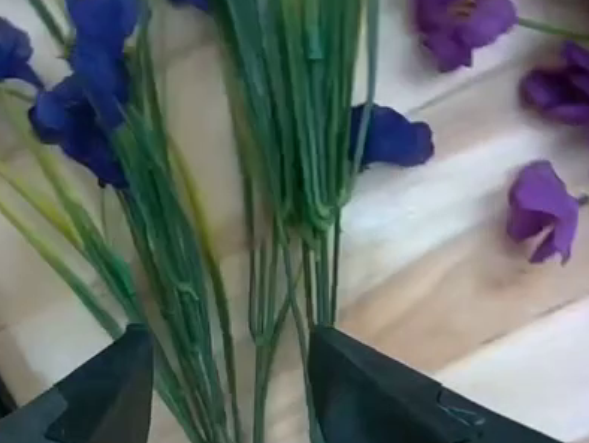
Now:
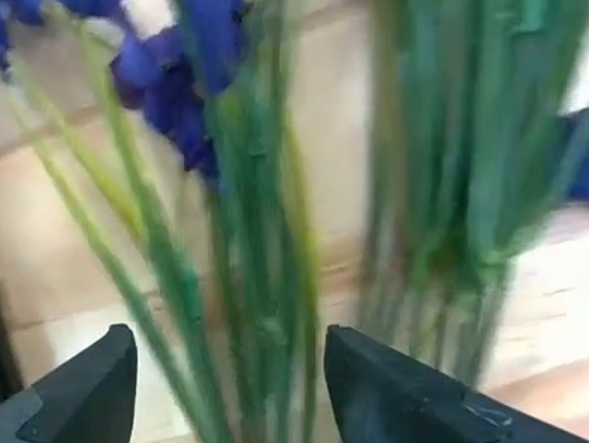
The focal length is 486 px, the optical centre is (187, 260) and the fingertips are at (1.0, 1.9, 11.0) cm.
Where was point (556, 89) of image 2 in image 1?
[343, 92]
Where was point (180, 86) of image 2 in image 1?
[86, 123]
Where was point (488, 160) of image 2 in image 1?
[309, 147]
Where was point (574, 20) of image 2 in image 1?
[342, 48]
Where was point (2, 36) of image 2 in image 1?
out of view
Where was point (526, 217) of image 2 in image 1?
[342, 179]
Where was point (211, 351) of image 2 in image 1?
[146, 317]
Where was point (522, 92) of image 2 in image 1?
[321, 98]
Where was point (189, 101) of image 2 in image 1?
[95, 133]
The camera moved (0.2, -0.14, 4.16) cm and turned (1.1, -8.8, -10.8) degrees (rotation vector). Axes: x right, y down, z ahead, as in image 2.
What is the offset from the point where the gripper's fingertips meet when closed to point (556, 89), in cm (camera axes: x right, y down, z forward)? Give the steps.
Same point in image 1: (343, 92)
Lens distortion: small
Without the rotation = (343, 92) rotated by (-1.1, 8.8, 10.8) degrees = (459, 133)
Parallax in x = 459 − 556 = -97 px
Pixels from centre = 459 − 187 = 272 px
Depth = (focal length × move right − pixels from centre × move ahead) / parallax = (486 × 0.2 − 272 × 4.16) / (-97) = (97.2 − 1131.52) / (-97) = -1034.32 / (-97) = 10.7 cm
Right of the camera ≈ 8.3 cm
Down from the camera ≈ -3.8 cm
Offset = (right, down, depth) − fingertips = (8.3, -3.8, 10.7) − (1.0, 1.9, 11.0) = (7.3, -5.7, -0.3) cm
Between the fingers? no
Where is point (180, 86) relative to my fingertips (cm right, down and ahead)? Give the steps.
Same point in image 1: (86, 123)
Lens distortion: small
Without the rotation = (86, 123) rotated by (-1.1, 8.8, 10.8) degrees = (188, 126)
Parallax in y = 126 − 86 = 40 px
Pixels from centre = 126 − 260 = -134 px
Depth = (focal length × move down − pixels from centre × move ahead) / parallax = (486 × (-0.14) − (-134) × 4.16) / 40 = (-68.04 − (-557.44)) / 40 = 489.4 / 40 = 12.2 cm
Right of the camera = (x − centre x) × depth / focal length = (180 − 187) × 12.2 / 486 = -0.2 cm
Down from the camera = (y − centre y) × depth / focal length = (86 − 260) × 12.2 / 486 = -4.4 cm
Offset = (right, down, depth) − fingertips = (-0.2, -4.4, 12.2) − (1.0, 1.9, 11.0) = (-1.2, -6.3, 1.2) cm
Between the fingers? no
